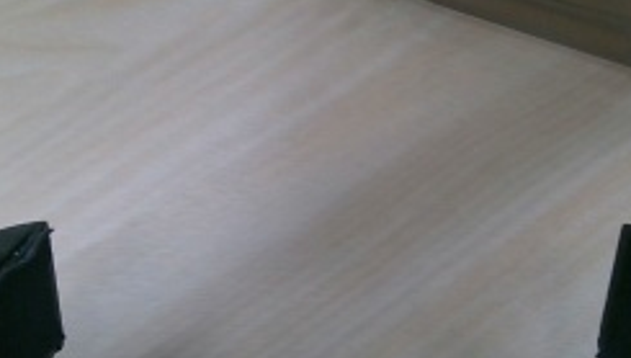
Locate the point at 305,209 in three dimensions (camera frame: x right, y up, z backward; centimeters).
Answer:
(-0.3, -0.7, -13.0)

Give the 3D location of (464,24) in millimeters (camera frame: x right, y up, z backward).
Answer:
(41, 42, -160)

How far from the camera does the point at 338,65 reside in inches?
5.93

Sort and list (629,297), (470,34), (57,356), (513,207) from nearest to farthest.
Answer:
(629,297) < (57,356) < (513,207) < (470,34)

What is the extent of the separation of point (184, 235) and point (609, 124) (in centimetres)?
10.9

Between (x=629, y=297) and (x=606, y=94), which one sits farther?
(x=606, y=94)

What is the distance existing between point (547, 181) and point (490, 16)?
5.2 centimetres

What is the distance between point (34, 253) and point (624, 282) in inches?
3.40

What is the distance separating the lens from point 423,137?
5.57 inches

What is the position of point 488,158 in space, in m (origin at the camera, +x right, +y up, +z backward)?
(0.042, 0.005, -0.140)

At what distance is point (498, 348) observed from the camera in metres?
0.117

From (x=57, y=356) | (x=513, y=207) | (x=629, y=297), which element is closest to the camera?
(x=629, y=297)

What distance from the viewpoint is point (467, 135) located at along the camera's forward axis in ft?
0.468

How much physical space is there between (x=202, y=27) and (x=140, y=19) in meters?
0.018

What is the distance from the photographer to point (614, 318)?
89 mm

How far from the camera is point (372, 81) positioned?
149 mm

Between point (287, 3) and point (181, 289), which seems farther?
point (287, 3)

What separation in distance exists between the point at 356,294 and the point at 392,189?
0.091 feet

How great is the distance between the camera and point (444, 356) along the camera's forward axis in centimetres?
11.6

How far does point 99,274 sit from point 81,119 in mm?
42

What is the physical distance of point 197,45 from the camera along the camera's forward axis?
0.152 meters

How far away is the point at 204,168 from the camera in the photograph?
0.438 ft

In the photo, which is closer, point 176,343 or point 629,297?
point 629,297
